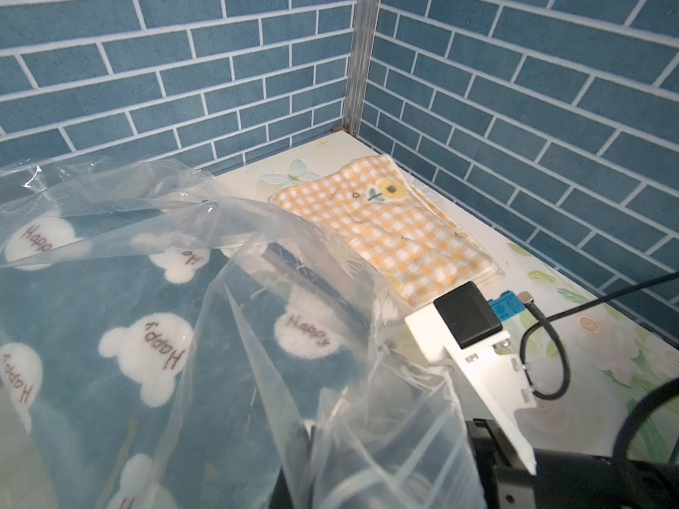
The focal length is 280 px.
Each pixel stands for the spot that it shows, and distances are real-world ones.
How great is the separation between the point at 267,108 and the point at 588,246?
1.982ft

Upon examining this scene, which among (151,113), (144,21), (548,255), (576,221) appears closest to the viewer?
(144,21)

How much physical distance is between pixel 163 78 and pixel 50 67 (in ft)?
0.434

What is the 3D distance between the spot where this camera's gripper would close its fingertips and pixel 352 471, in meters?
0.022

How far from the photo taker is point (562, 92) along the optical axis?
44.8 cm

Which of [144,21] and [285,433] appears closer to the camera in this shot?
[285,433]

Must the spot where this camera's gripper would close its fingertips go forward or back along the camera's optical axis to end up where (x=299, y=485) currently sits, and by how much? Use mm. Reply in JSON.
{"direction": "back", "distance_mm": 27}

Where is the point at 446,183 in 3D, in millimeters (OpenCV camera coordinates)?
(219, -137, 632)

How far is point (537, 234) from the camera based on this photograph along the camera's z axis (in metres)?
0.547

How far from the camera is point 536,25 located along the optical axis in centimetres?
43.9

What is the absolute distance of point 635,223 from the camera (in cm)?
45.2

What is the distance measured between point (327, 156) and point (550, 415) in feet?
1.751

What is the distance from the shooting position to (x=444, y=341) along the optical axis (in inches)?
6.47

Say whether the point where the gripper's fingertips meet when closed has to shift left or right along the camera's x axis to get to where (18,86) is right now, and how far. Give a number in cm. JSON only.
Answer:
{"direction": "left", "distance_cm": 38.3}

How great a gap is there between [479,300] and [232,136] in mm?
536

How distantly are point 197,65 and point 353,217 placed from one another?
337mm

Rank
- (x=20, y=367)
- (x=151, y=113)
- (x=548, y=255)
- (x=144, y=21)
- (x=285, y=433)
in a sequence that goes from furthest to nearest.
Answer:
(x=548, y=255) → (x=151, y=113) → (x=144, y=21) → (x=20, y=367) → (x=285, y=433)

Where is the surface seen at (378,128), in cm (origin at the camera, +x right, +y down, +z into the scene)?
(8.6, -27.4, 70.0)

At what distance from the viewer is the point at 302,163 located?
23.48 inches

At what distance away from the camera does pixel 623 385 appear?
38.1cm

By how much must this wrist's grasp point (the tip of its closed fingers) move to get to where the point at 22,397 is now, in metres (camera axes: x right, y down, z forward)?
(-0.204, 0.034, 0.073)

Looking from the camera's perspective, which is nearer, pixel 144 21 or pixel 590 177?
pixel 144 21

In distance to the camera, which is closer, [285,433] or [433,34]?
[285,433]

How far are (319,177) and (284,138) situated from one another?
0.483 ft

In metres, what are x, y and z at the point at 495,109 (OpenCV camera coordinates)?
(0.253, -0.221, 0.514)

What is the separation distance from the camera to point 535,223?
542 mm

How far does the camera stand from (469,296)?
0.172 m
